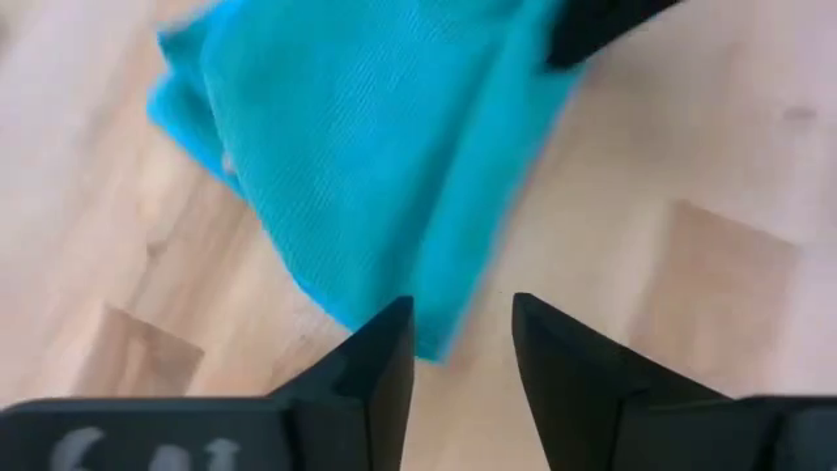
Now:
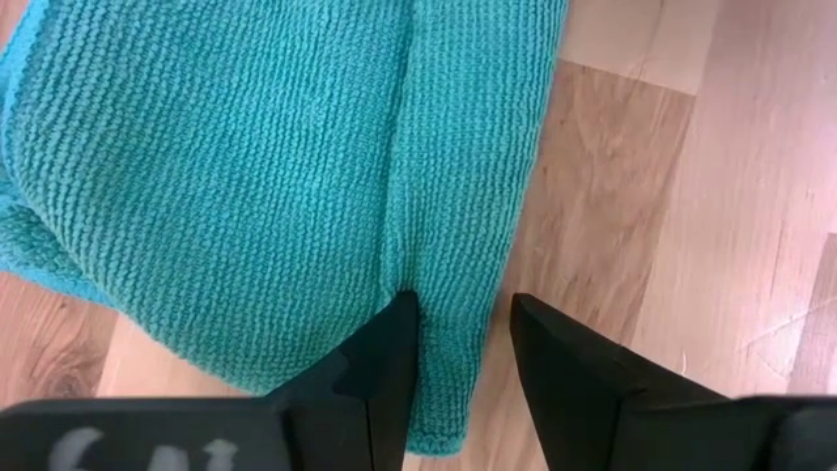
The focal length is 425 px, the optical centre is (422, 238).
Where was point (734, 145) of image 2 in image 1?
[799, 311]
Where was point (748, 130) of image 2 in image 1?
[809, 301]
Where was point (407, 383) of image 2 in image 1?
on the gripper
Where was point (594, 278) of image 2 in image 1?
hidden
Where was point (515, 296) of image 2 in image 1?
on the gripper
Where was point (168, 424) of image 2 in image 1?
on the gripper
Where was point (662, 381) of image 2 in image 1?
on the gripper
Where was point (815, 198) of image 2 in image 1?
out of view
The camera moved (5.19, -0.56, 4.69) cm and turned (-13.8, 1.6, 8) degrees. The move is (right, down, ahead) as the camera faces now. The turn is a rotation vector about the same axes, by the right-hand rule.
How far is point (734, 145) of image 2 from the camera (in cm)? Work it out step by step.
In image 1: (799, 311)
Lens distortion: small
Without the rotation = (799, 311) rotated by (13.8, -1.6, -8) degrees = (779, 157)
Shift in x = 779 - 734 = 45 px
Pixels from centre = 779 - 422 = 357 px
Depth = (focal length · move right - pixels from centre · move ahead) / shift = (425 · 5.19 - 357 · 4.69) / 45 = (2205.75 - 1674.33) / 45 = 531.42 / 45 = 11.8 cm
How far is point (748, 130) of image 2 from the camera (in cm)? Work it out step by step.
In image 1: (809, 301)
Lens distortion: small
Without the rotation = (809, 301) rotated by (13.8, -1.6, -8) degrees = (789, 145)
Shift in x = 789 - 748 = 41 px
Pixels from centre = 789 - 422 = 367 px
Depth = (focal length · move right - pixels from centre · move ahead) / shift = (425 · 5.19 - 367 · 4.69) / 41 = (2205.75 - 1721.23) / 41 = 484.52 / 41 = 11.8 cm
